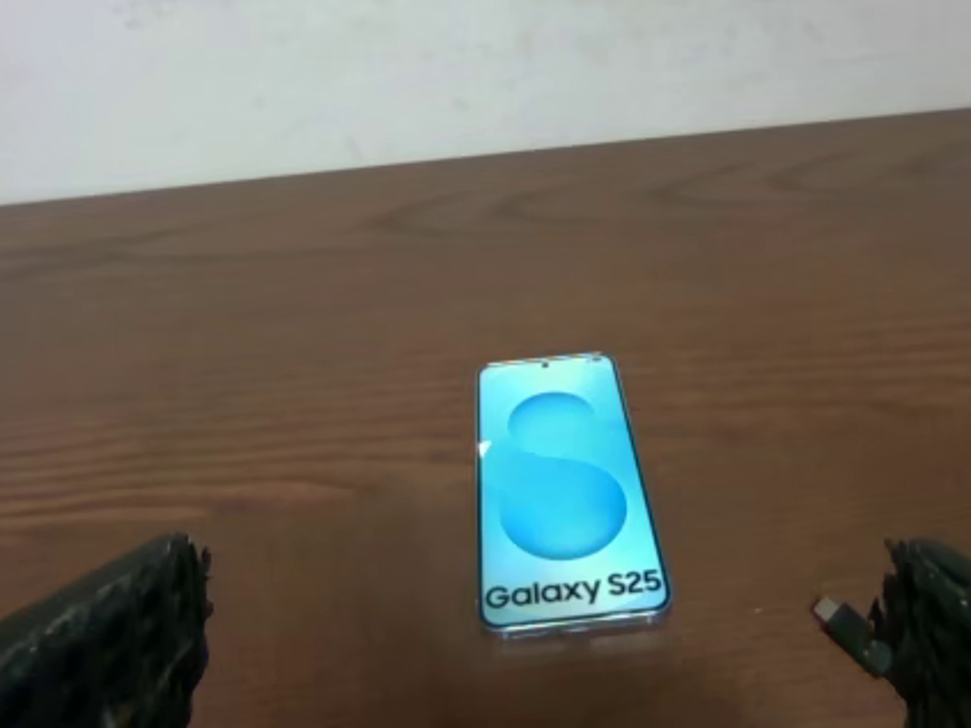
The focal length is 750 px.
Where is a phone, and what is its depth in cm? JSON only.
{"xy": [572, 575], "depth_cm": 27.4}
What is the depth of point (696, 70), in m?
0.605
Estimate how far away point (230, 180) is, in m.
0.599
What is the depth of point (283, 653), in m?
0.262
